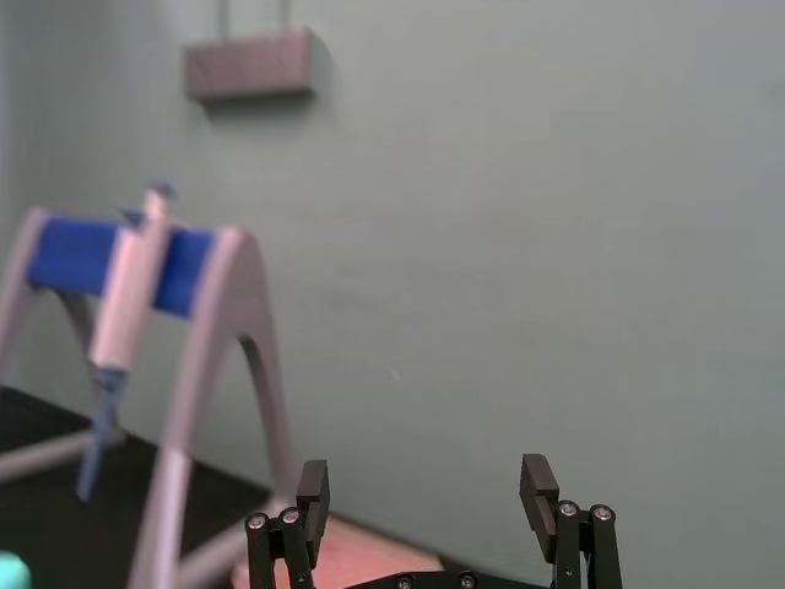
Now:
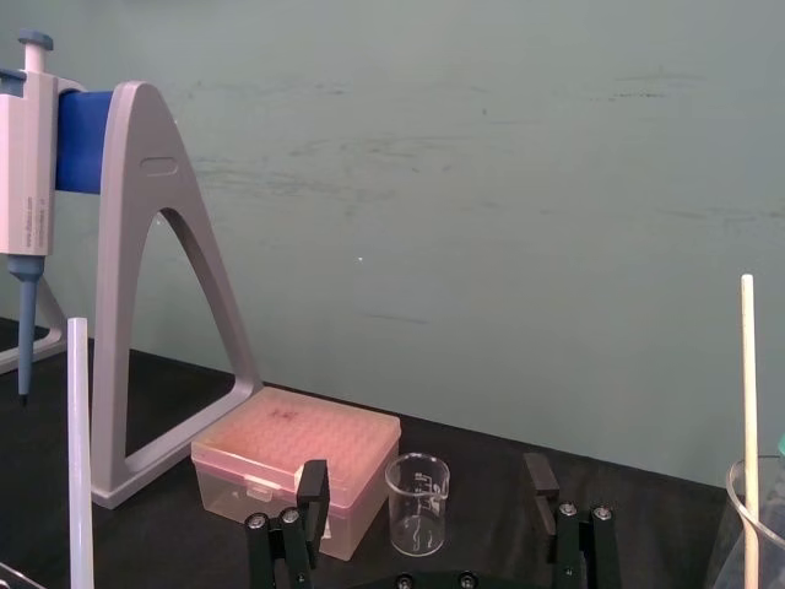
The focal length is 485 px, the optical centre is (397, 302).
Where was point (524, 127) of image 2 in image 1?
[566, 271]
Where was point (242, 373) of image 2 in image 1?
[280, 487]
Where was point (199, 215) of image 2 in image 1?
[268, 342]
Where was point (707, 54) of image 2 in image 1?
[739, 224]
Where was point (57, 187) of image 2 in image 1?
[151, 308]
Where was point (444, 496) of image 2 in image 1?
out of view
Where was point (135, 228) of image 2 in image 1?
[215, 355]
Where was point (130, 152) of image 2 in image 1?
[223, 290]
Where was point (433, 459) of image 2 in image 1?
out of view
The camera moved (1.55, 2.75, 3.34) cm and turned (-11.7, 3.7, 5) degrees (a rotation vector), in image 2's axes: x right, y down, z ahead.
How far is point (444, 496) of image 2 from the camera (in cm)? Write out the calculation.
Same point in image 1: out of view, so can't triangulate
Estimated depth: about 28.0 cm
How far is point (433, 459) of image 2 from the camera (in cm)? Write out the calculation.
Same point in image 1: out of view, so can't triangulate
Estimated depth: about 29.6 cm
